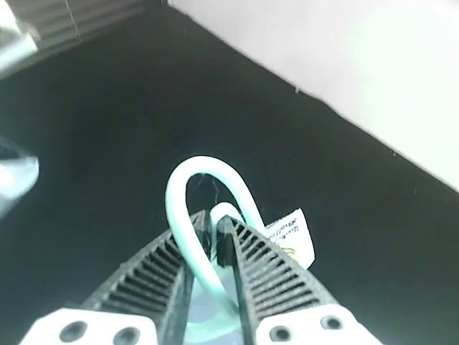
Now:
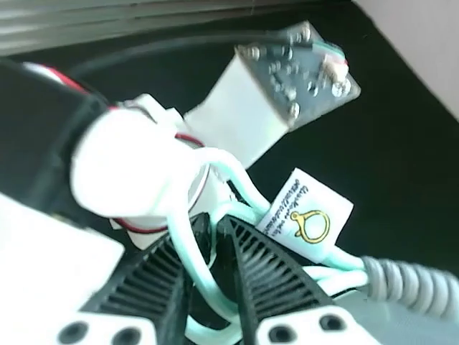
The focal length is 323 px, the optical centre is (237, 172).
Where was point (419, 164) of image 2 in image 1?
[253, 122]
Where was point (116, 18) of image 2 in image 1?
out of view
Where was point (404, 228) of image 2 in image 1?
[253, 177]
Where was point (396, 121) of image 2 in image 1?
[227, 95]
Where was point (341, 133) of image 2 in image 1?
[184, 120]
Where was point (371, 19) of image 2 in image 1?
[188, 14]
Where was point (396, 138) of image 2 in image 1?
[230, 109]
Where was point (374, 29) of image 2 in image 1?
[192, 24]
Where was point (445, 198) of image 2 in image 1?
[279, 142]
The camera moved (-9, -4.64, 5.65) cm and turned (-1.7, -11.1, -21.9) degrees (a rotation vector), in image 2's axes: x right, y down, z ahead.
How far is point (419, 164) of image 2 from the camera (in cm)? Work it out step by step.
In image 1: (253, 122)
Lens distortion: small
With the camera's turn undone = (253, 122) rotated by (1.7, 11.1, 21.9) degrees = (336, 133)
Shift in x = 336 - 419 = -83 px
Pixels from centre = 336 - 237 = 99 px
Depth = (focal length * move right - pixels from centre * move ahead) / shift = (323 * (-9) - 99 * 5.65) / (-83) = (-2907 - 559.35) / (-83) = -3466.35 / (-83) = 41.8 cm
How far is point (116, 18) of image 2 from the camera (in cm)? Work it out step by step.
In image 1: out of view, so can't triangulate
Depth by eye ≈ 50.3 cm
